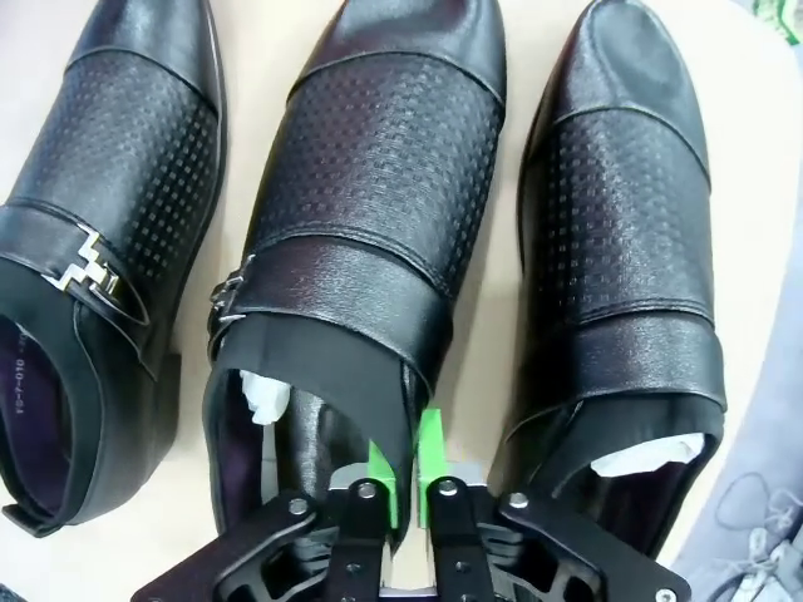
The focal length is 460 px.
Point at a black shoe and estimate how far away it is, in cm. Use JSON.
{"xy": [622, 366], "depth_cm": 11.3}
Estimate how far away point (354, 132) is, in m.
0.133
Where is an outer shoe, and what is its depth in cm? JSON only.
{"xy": [333, 310], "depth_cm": 11.1}
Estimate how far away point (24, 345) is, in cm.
16.2
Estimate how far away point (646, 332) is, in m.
0.114
